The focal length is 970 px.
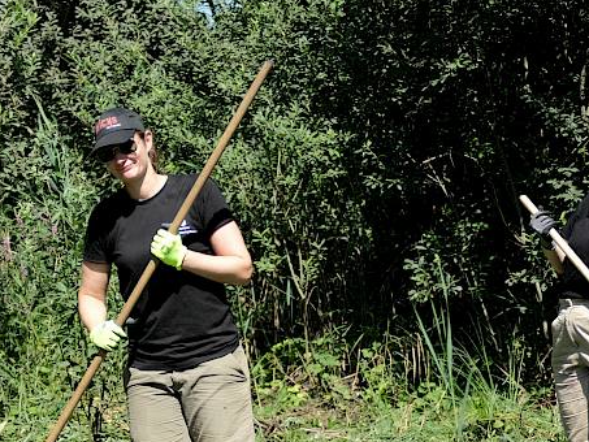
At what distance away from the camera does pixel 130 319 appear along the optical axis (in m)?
3.25

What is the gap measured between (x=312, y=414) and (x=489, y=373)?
122 centimetres

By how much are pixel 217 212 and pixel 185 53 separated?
4097 millimetres

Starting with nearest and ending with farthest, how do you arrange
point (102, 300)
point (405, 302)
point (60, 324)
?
point (102, 300), point (60, 324), point (405, 302)

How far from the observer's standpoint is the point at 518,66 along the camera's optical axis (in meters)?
5.59

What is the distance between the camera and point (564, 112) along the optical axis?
5253mm

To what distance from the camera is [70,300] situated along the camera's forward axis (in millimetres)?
5025

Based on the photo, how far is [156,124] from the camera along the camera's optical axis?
6713 millimetres

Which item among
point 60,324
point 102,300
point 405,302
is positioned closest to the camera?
point 102,300

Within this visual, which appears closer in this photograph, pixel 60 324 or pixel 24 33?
pixel 60 324

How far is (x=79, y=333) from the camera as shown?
16.5ft

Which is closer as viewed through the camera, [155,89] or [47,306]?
[47,306]

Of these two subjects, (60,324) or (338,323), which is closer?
(60,324)

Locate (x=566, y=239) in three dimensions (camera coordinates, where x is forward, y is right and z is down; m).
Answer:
(3.68, 1.04, 0.07)

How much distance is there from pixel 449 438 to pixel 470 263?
1.10m

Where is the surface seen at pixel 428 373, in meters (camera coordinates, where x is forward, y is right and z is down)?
(5.91, 0.82, 0.94)

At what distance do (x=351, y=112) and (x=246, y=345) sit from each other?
173 centimetres

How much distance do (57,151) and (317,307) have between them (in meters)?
2.04

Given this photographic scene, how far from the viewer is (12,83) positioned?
6792mm

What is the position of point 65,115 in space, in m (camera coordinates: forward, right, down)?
(8.92, -2.09, -0.97)

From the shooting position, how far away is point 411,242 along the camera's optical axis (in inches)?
250

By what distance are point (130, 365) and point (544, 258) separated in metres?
2.89

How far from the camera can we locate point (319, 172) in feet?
21.2
